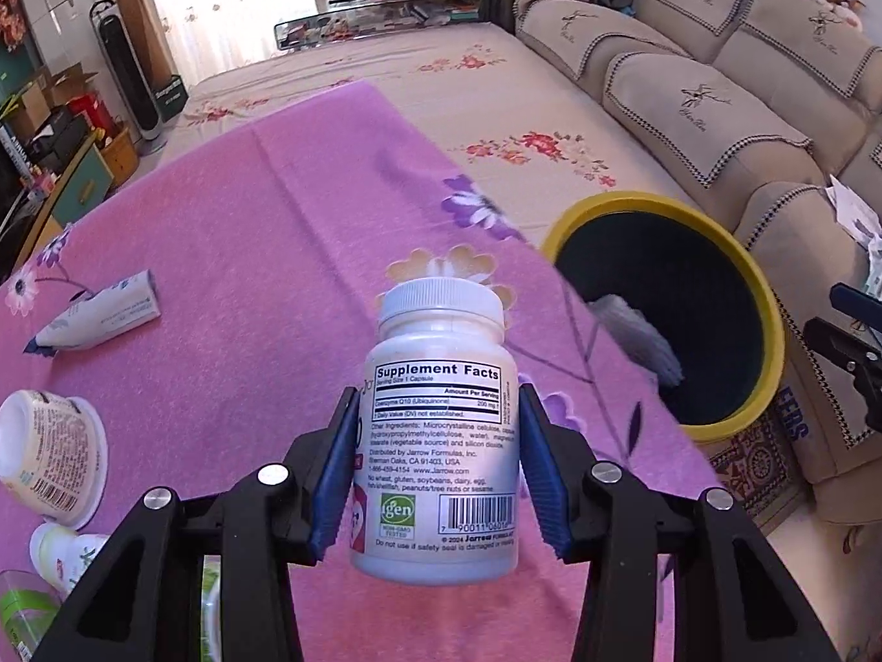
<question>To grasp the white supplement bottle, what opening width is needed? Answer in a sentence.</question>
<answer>Side to side, the width of the white supplement bottle is about 4.1 cm.</answer>
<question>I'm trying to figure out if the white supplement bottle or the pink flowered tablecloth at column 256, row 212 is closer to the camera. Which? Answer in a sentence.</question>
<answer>Of the white supplement bottle and the pink flowered tablecloth, the one in front from the camera's view is the white supplement bottle.</answer>
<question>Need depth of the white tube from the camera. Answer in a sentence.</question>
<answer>The distance from the camera to the white tube is 19.5 cm.</answer>
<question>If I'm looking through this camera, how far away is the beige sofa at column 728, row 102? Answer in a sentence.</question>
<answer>The beige sofa lies at roughly 83.5 cm from the camera.</answer>
